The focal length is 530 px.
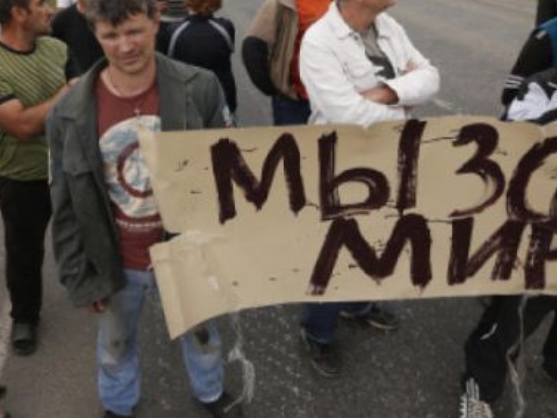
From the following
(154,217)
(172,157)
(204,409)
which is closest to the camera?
(172,157)

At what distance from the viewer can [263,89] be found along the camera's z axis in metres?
3.88

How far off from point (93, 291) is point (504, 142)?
1703 millimetres

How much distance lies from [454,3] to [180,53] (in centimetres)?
1076

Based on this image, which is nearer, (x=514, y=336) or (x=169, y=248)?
(x=169, y=248)

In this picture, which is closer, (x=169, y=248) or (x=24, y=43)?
(x=169, y=248)

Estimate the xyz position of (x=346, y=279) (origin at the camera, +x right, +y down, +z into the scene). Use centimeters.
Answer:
(27, 28, 230)

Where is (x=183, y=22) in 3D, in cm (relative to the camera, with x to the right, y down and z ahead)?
(-71, -140, 384)

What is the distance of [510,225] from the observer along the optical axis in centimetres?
227

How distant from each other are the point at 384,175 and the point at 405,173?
78mm

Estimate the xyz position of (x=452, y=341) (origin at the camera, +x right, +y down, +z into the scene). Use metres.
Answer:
(0.96, 0.74, 3.28)

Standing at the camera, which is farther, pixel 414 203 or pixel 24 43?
pixel 24 43

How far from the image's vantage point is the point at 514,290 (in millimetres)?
2395

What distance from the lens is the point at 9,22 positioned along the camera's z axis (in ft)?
8.21

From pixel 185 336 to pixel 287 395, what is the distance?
26.8 inches

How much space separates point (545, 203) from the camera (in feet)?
7.29

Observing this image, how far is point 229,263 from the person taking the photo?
2125 mm

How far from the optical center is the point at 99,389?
257cm

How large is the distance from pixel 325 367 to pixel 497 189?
1.36 m

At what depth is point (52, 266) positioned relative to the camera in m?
3.88

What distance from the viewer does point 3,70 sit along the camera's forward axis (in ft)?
8.10

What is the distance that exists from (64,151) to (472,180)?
5.18 ft

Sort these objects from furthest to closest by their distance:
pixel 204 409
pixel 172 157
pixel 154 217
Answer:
pixel 204 409, pixel 154 217, pixel 172 157
